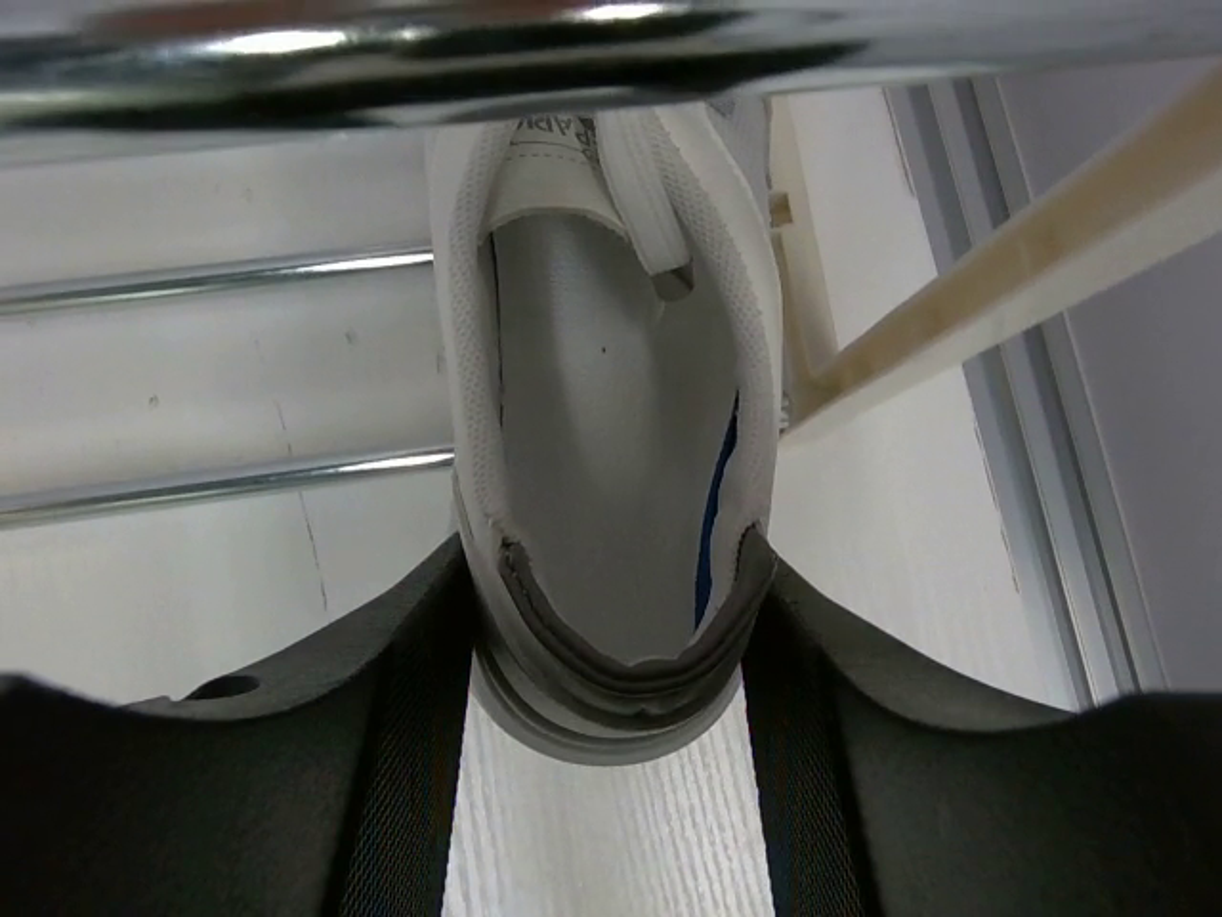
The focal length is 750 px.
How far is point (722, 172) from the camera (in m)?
0.104
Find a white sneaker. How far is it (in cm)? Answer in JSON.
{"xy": [608, 287], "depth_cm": 13.5}
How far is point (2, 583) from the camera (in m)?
0.212
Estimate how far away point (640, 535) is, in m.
0.142
